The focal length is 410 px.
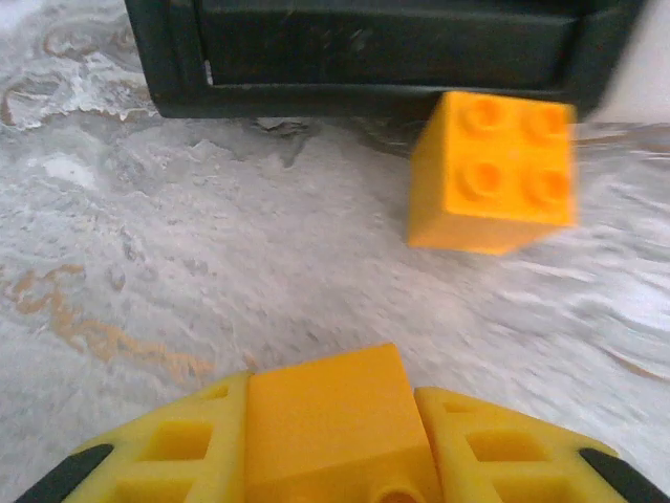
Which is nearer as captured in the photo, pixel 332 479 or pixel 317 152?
pixel 332 479

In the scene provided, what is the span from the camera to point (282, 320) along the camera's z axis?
124 millimetres

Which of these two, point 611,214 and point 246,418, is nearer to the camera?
point 246,418

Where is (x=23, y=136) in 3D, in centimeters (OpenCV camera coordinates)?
(-9.9, -3.6, 13.0)

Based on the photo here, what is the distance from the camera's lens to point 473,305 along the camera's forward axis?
5.08 inches

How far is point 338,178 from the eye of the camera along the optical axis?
13.4 cm

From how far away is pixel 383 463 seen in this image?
0.222ft

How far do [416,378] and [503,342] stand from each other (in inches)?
1.18

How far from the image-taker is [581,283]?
13.3 cm

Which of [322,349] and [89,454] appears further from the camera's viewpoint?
[322,349]

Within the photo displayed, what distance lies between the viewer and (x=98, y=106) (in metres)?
0.13

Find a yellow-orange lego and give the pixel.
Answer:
[329,419]

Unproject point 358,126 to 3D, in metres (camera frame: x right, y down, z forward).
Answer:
(0.008, -0.042, 0.138)

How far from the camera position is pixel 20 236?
0.12 m

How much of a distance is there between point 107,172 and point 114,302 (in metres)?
0.04

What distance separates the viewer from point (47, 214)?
0.413 feet

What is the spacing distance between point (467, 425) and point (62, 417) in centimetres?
11.0

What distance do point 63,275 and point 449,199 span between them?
11.3 cm
